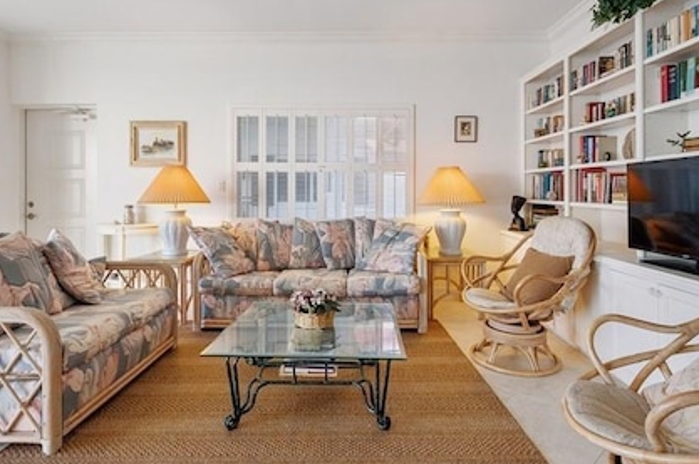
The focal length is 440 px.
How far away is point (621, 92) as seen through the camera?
320 centimetres

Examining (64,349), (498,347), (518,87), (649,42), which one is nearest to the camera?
(64,349)

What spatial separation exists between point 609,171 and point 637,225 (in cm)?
68

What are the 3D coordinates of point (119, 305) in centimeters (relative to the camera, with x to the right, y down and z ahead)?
(-135, 42, 268)

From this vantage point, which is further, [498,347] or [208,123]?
[208,123]

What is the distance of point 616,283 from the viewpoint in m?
2.63

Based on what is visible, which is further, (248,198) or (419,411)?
(248,198)

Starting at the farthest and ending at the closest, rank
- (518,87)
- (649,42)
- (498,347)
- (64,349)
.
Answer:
(518,87)
(498,347)
(649,42)
(64,349)

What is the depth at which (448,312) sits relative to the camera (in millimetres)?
4104

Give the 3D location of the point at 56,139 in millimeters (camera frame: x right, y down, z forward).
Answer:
(-3113, -998, 4652)

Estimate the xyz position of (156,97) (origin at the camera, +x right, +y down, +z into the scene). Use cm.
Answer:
(-195, -137, 438)

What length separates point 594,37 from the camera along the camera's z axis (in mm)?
2955

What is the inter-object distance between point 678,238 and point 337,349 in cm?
183

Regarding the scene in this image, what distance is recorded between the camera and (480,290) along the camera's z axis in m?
3.03

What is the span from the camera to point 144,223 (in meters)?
4.49

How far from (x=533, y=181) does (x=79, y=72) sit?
15.3 ft

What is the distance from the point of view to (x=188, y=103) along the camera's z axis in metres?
4.37

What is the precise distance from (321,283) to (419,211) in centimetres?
148

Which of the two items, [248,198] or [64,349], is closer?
[64,349]

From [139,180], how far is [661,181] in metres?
4.37

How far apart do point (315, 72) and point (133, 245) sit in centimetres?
253

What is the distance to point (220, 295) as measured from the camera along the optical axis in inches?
139

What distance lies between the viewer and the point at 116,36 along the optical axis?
427 centimetres
